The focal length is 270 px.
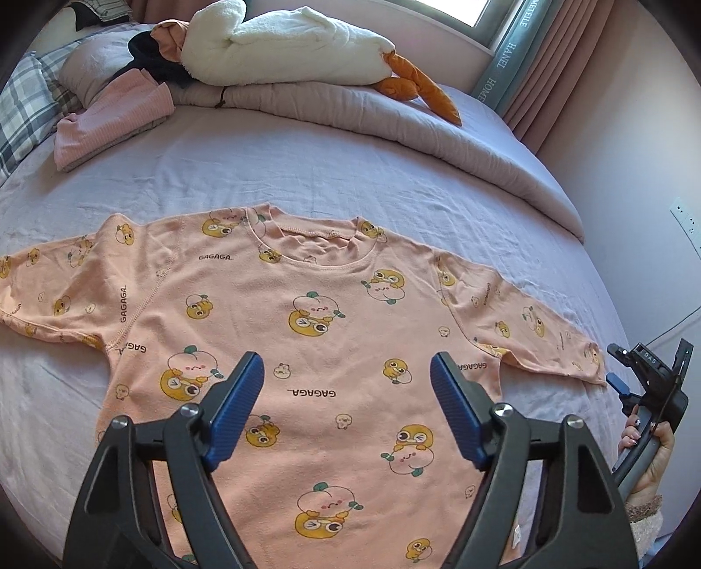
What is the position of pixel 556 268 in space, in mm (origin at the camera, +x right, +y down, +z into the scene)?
(432, -37, 445)

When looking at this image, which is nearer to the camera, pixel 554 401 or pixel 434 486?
pixel 434 486

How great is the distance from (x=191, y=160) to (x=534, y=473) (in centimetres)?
58.5

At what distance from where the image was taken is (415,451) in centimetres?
17.9

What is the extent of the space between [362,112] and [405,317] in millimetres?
428

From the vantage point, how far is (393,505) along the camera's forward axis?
5.81 inches

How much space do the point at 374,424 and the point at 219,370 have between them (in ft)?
0.405

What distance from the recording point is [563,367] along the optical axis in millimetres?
284

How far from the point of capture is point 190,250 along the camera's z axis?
227 mm

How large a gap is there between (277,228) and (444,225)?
0.245m

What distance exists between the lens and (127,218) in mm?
202

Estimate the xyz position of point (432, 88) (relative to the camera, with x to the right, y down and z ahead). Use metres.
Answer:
(0.231, -0.565, 0.589)

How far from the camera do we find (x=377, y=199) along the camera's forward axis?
36.8 centimetres

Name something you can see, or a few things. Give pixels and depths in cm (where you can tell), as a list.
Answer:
- white plush goose (285, 44)
- folded pink garment (114, 123)
- lilac bed sheet (307, 175): 35.3 cm
- rolled duvet (394, 114): 46.4 cm
- small peach long-sleeved shirt (316, 342): 21.5 cm

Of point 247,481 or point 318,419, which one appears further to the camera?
point 318,419

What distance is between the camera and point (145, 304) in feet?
0.589

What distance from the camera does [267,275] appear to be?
0.775 feet

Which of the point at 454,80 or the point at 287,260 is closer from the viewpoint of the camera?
the point at 287,260
